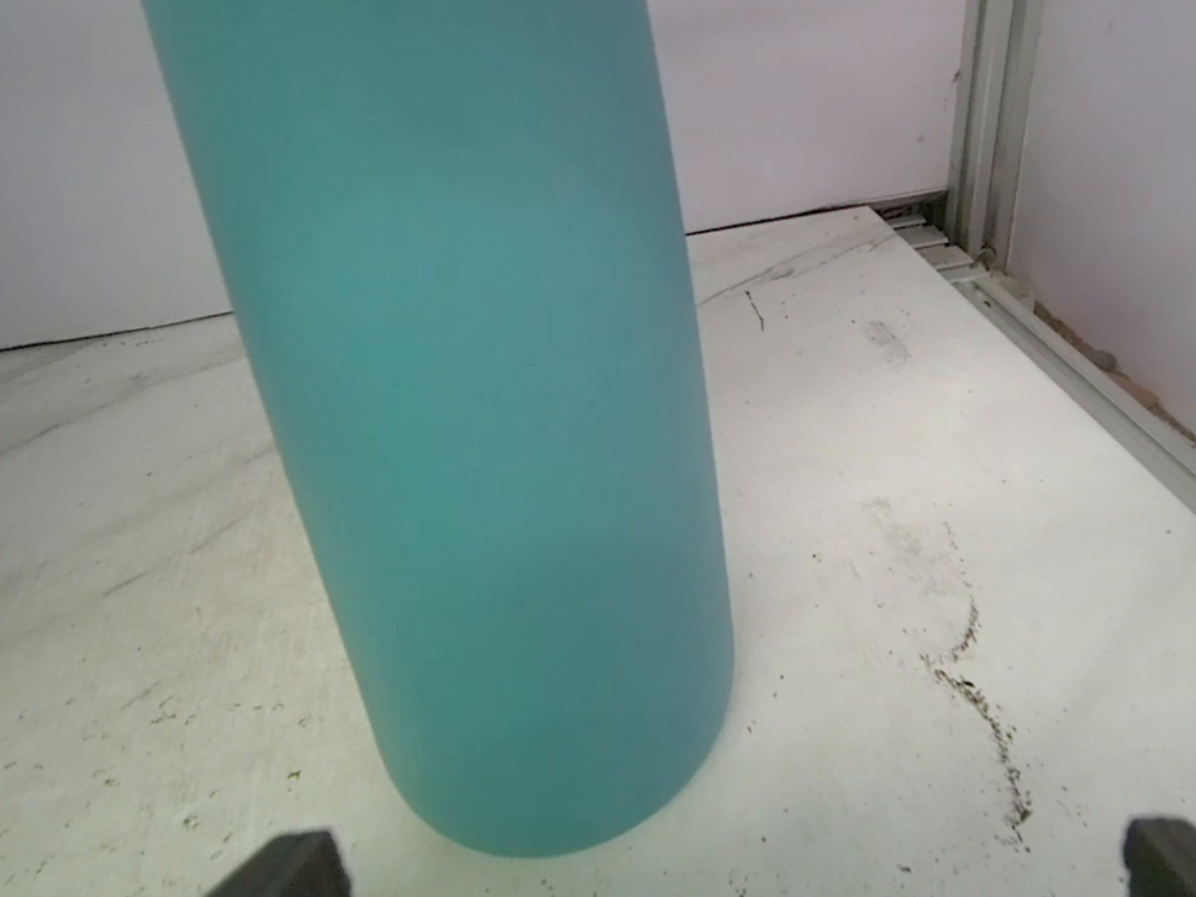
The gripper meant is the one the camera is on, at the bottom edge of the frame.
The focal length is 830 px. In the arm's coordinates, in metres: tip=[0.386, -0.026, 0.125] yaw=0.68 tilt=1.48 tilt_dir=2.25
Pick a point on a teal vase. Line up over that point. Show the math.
Teal vase: at (432, 312)
Where the gripper would land: below the image
Offset right in the image ~ -0.044 m
Offset up in the image ~ 0.061 m
Image right, in the arm's axes = (cos(yaw), sin(yaw)) = (cos(0.68), sin(0.68)) = (0.778, 0.629)
Image up, in the arm's axes = (-sin(yaw), cos(yaw)) = (-0.629, 0.778)
Move = offset right * image right + offset up * image up = -0.044 * (0.778, 0.629) + 0.061 * (-0.629, 0.778) = (-0.073, 0.020) m
Goal = tip + move = (0.386, -0.026) + (-0.073, 0.020) = (0.313, -0.006) m
Length of the move = sqrt((-0.073)**2 + 0.020**2) = 0.076 m
Lined up already (within 0.02 m)? 0.076 >= 0.02, so no
